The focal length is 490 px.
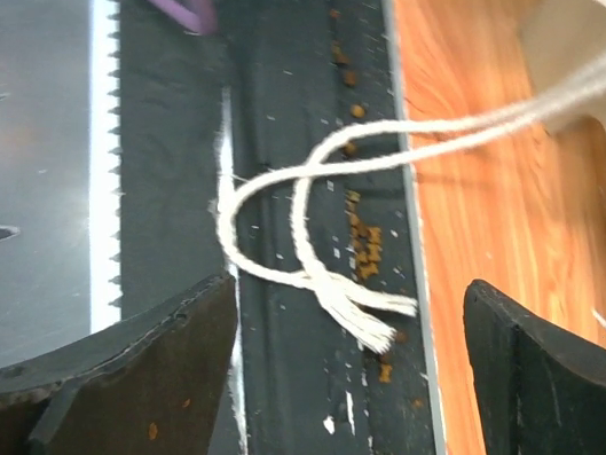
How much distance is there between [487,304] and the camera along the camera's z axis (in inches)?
4.52

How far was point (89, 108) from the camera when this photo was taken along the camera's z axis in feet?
0.88

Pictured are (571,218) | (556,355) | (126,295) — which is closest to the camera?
(556,355)

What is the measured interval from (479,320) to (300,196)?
15.1 cm

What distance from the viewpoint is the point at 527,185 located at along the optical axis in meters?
0.27

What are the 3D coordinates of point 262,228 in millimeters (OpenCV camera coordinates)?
(-20, 1, 261)

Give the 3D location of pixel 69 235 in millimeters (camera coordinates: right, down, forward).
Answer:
(-111, 4, 253)

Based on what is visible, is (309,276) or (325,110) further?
(325,110)

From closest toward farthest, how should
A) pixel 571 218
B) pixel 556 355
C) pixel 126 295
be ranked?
pixel 556 355 → pixel 126 295 → pixel 571 218

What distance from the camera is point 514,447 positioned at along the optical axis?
0.09 metres

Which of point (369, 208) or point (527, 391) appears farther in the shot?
point (369, 208)

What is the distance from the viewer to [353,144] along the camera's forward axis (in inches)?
11.10

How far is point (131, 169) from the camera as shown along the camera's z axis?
26.0 centimetres

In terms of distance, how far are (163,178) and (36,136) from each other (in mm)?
65

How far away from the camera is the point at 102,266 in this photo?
0.25 metres

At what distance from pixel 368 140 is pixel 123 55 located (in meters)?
0.14

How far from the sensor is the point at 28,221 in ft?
0.83

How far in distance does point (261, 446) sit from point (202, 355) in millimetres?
135

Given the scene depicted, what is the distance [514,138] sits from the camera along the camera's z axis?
0.918 feet

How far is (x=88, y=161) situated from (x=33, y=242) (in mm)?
46

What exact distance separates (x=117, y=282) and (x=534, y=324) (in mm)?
205

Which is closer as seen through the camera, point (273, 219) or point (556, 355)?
point (556, 355)

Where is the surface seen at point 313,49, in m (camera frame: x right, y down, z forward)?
(0.007, -0.102, 0.283)
